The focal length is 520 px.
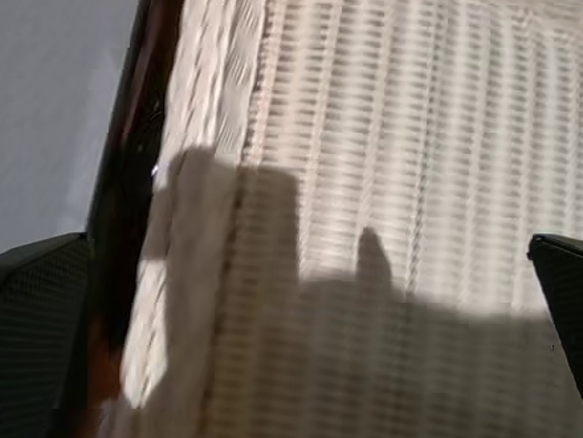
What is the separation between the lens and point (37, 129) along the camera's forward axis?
1.621 feet

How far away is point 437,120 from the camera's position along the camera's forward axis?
0.696 ft

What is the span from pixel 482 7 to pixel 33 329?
0.699 feet

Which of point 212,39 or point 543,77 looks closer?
point 212,39

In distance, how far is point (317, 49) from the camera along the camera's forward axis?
20.3 centimetres

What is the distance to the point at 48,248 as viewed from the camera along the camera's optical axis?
3.53 inches

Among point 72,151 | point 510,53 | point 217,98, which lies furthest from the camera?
point 72,151

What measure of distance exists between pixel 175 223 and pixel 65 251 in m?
0.06

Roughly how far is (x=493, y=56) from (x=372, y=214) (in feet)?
0.28

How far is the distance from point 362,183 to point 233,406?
9.6cm

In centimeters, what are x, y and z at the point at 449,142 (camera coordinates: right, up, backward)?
(6.3, 3.1, -21.2)

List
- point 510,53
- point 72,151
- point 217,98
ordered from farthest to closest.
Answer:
point 72,151 → point 510,53 → point 217,98

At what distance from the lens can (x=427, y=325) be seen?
205 millimetres

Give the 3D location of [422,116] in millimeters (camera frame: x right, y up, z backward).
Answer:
(52, 41, -211)

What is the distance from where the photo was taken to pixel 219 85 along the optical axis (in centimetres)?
15.6

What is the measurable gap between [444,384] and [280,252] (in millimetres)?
80

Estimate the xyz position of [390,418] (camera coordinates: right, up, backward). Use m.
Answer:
(0.037, -0.074, -0.199)

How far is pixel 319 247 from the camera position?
19.9cm

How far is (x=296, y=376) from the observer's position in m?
0.20

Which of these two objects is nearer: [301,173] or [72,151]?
[301,173]

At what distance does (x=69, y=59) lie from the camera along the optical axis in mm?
506

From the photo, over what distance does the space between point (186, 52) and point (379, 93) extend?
84 mm
